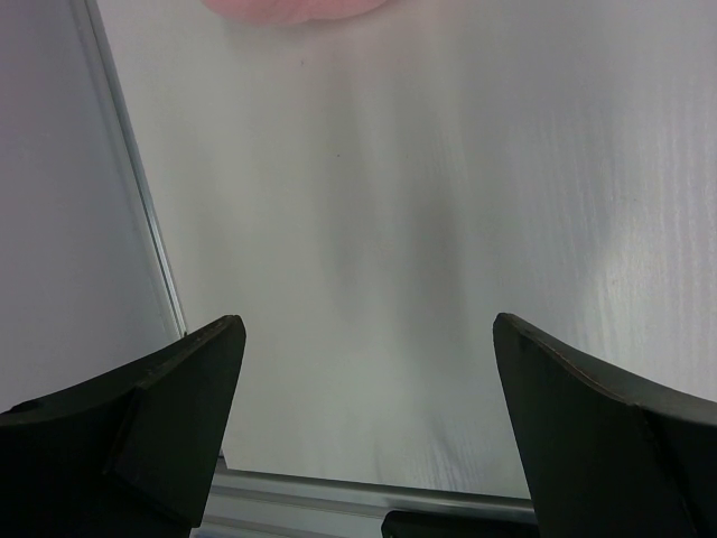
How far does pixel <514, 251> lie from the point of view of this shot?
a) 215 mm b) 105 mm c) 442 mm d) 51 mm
a)
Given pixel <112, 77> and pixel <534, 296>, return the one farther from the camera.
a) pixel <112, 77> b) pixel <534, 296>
a)
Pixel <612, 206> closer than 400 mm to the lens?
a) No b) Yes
b)
